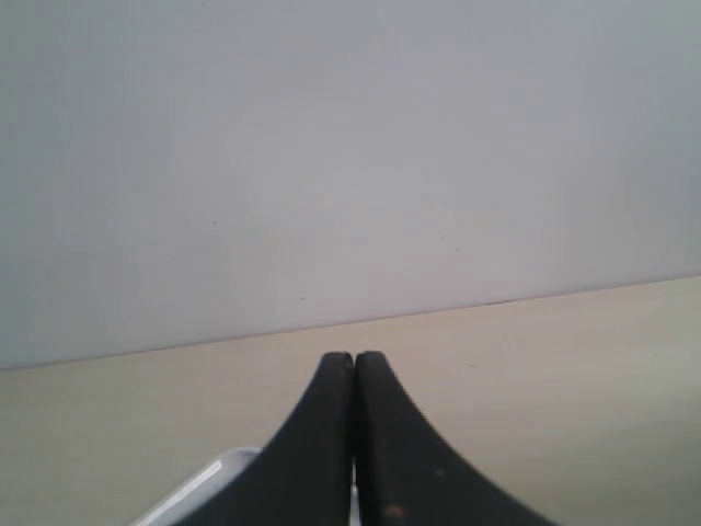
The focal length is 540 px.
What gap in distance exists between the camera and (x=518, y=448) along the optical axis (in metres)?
0.450

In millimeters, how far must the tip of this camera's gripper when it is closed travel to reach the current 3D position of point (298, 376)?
506

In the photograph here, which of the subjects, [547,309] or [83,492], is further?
[547,309]

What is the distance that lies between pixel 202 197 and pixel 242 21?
0.690ft

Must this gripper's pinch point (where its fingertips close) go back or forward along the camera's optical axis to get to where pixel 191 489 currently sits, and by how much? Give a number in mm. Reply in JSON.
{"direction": "forward", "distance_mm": 328}

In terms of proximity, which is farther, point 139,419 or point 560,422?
point 139,419

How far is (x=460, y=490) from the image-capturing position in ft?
0.223

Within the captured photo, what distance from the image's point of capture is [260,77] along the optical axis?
24.18 inches

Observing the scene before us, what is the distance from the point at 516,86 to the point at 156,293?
20.31 inches

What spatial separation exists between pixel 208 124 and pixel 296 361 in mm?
297

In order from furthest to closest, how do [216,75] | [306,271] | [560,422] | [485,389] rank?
[306,271]
[216,75]
[485,389]
[560,422]

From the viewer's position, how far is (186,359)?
69.0 centimetres

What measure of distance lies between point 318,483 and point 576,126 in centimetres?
64.5

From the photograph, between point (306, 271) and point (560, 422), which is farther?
point (306, 271)

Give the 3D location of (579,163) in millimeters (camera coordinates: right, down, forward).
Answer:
(275, -95, 648)

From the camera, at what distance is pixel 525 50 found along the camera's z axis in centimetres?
60.3

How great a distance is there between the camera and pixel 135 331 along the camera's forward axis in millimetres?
735

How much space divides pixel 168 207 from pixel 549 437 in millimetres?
493

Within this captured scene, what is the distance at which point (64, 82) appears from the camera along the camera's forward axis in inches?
24.38

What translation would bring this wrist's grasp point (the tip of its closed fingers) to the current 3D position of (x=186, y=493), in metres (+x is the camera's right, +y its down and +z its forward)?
(-0.134, 0.171, 0.324)

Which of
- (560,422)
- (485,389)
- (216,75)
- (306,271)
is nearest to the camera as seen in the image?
(560,422)

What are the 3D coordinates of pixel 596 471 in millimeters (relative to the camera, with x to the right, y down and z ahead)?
(187, 173, 413)

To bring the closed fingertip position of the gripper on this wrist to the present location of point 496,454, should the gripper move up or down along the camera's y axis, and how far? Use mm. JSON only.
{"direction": "down", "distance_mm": 139}

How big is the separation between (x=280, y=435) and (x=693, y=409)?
1.637ft

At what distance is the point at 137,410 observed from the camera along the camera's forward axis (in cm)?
59.6

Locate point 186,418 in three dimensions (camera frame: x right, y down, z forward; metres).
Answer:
(-0.169, 0.182, 0.566)

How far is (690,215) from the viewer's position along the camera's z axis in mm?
670
